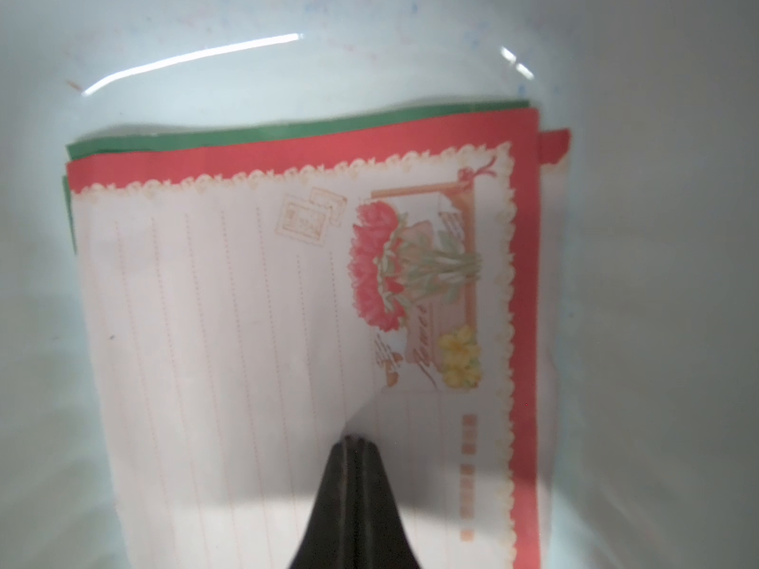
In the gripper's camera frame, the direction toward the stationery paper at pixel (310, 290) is up.
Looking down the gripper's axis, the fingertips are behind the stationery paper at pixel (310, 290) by 0.013 m.
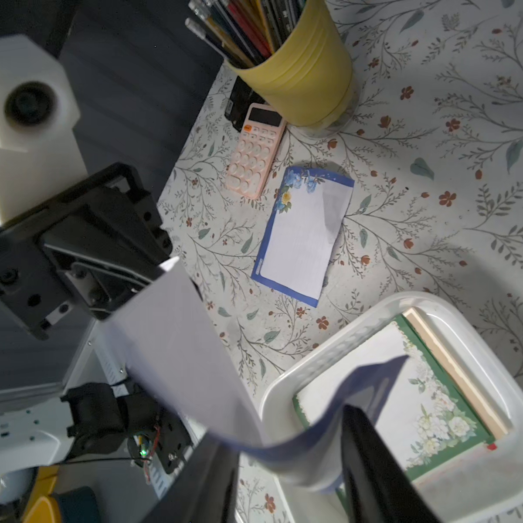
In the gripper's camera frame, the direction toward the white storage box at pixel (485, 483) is down.
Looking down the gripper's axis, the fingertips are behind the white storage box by 0.081 m.
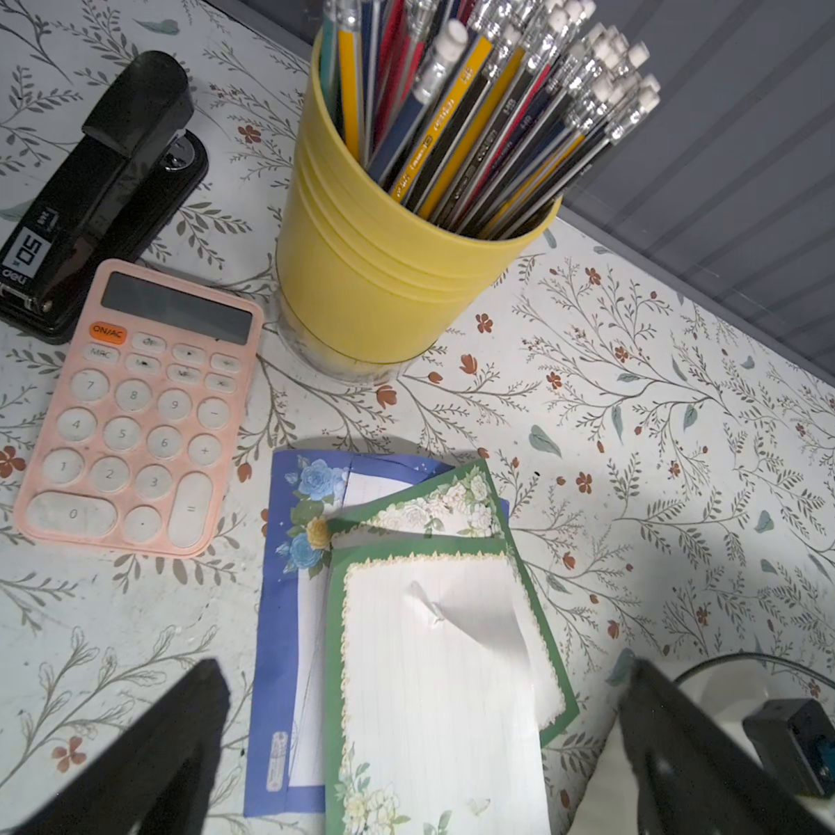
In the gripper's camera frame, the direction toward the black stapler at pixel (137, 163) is up.
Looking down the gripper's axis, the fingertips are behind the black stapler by 0.213 m.
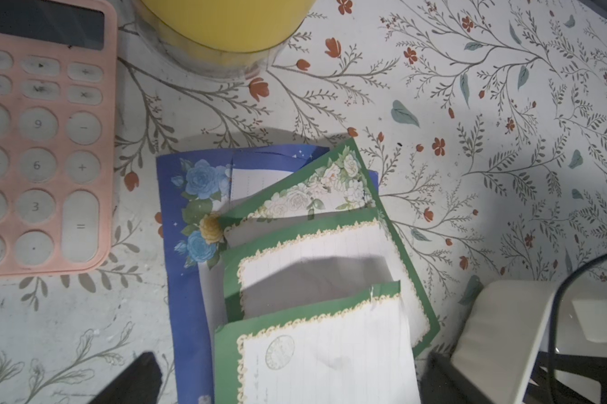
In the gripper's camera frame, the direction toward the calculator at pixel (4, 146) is up.
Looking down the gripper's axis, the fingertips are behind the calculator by 0.080 m.
